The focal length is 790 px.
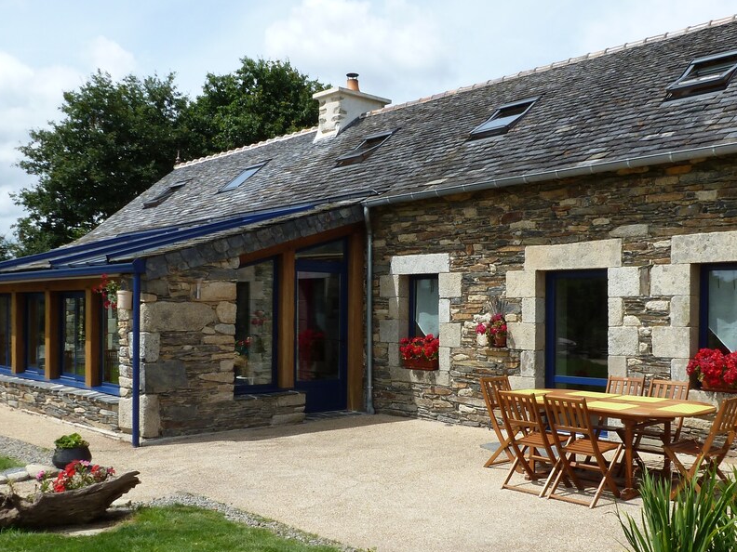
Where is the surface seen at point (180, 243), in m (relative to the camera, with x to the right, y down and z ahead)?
(-2.20, -0.37, 9.41)

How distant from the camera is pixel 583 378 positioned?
8914 millimetres

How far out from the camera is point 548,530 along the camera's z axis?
5201 millimetres

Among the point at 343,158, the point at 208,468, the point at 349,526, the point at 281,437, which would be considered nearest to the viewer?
the point at 349,526

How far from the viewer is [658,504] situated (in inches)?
139

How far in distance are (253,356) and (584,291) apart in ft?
13.8

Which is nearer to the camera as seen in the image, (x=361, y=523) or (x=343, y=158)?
(x=361, y=523)

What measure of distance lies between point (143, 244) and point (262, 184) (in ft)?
18.0

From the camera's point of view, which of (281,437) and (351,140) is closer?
(281,437)

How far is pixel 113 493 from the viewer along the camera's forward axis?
18.4ft

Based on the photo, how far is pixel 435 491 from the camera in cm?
638

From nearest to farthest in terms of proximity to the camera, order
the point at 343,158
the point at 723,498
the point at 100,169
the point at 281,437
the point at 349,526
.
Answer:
the point at 723,498 < the point at 349,526 < the point at 281,437 < the point at 343,158 < the point at 100,169

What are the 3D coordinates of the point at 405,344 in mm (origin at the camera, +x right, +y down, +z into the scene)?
(499, 921, 10529)

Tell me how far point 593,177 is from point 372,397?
4382 millimetres

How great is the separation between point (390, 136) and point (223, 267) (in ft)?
18.4

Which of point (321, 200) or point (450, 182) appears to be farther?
point (321, 200)

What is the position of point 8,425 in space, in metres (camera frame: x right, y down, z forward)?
(-4.73, 1.98, 10.61)

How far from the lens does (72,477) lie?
222 inches

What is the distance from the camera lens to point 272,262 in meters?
10.4

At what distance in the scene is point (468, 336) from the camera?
9.87 m

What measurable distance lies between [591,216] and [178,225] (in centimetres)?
873

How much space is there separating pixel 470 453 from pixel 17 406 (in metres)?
7.79

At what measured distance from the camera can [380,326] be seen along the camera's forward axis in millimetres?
10967
